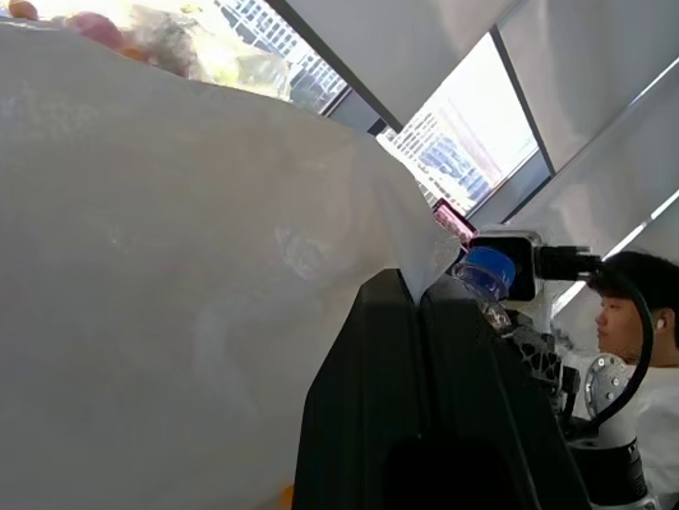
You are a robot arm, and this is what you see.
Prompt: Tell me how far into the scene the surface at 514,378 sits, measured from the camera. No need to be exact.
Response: around 6 cm

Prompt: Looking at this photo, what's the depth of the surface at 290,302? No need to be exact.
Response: around 11 cm

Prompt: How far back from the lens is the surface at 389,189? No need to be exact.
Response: around 10 cm

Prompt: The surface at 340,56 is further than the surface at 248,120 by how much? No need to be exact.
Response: around 105 cm

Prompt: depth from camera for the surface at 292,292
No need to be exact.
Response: around 11 cm

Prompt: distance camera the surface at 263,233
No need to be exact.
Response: around 11 cm

